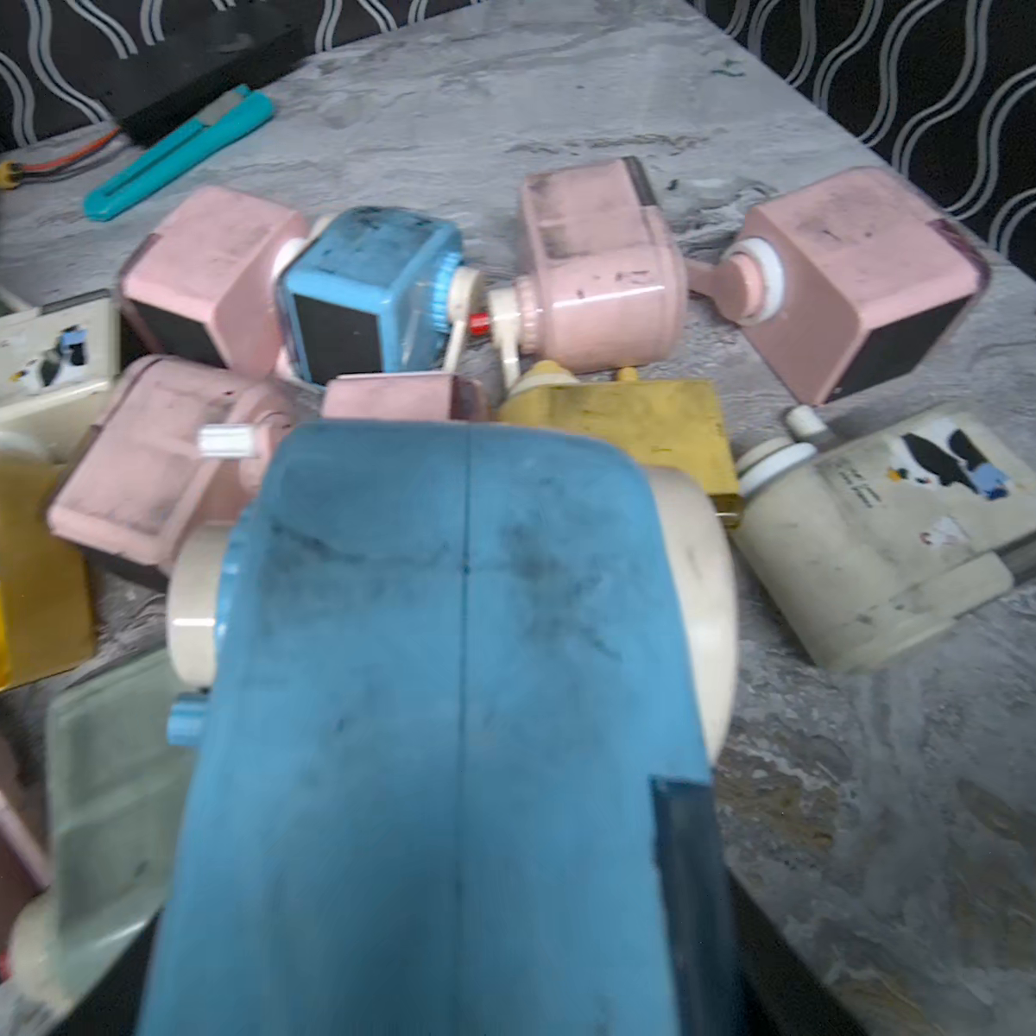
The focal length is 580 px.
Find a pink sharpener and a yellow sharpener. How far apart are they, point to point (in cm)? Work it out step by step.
Pink sharpener: at (848, 278), depth ~ 23.1 cm
Yellow sharpener: at (652, 419), depth ~ 21.6 cm
Gap in the image plane ~ 9.9 cm
Depth gap = 23.1 - 21.6 = 1.5 cm
Total distance = sqrt(gap in the image plane**2 + depth gap**2) = sqrt(9.9**2 + 1.5**2) = 10.0 cm
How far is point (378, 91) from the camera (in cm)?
43.7
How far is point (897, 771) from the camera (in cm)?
19.8
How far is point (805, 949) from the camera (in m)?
0.178
